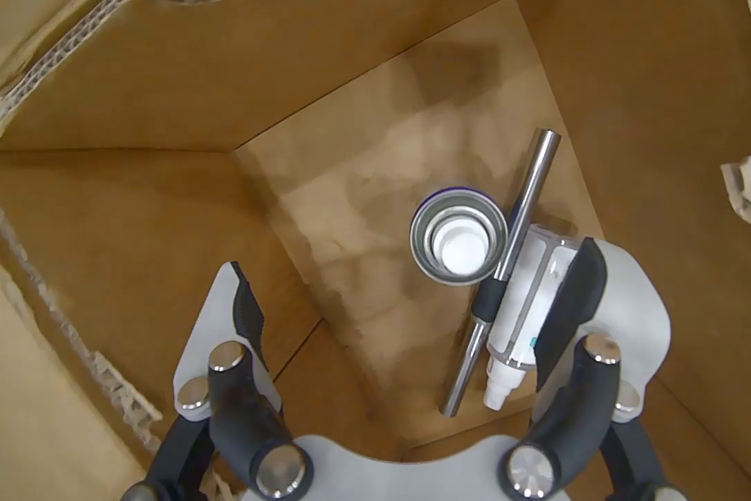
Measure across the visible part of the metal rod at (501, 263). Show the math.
Actual size: about 22.8 cm
Edge pixels: (447, 416), (550, 130)
Apparent size = sqrt((550 - 447)^2 + (416 - 130)^2) = 304 px
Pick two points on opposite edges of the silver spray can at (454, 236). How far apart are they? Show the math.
Actual size: about 4.4 cm
Edge pixels: (410, 236), (506, 236)
Apparent size = 506 - 410 = 96 px
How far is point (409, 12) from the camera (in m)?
0.166
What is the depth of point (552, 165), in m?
0.229
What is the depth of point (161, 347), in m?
0.141
